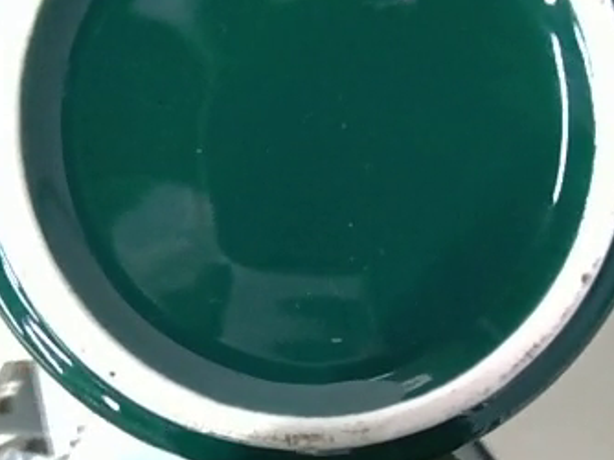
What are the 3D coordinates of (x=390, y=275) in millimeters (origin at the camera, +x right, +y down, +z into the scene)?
(11, 6, 90)

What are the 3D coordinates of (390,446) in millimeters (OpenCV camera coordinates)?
(10, 26, 85)

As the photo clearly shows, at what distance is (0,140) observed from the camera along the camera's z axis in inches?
3.36

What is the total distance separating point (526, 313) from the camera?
0.283 ft

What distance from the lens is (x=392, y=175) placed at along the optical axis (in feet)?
0.296

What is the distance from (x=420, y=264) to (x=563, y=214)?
19 mm

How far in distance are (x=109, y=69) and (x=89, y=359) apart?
0.114 ft

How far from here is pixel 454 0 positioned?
89 mm

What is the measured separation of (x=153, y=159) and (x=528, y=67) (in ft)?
0.156

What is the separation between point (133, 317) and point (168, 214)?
0.013 meters

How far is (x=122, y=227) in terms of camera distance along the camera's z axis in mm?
91

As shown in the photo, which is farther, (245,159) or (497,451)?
(497,451)

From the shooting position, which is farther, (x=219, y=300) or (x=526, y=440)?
(x=526, y=440)

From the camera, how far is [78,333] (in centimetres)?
8.5

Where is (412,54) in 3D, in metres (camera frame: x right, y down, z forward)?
(0.013, -0.021, 0.089)

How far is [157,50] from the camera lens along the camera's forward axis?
90 mm

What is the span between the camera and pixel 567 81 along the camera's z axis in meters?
0.088

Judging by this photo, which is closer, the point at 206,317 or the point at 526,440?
the point at 206,317

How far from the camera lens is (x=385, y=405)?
0.276 feet
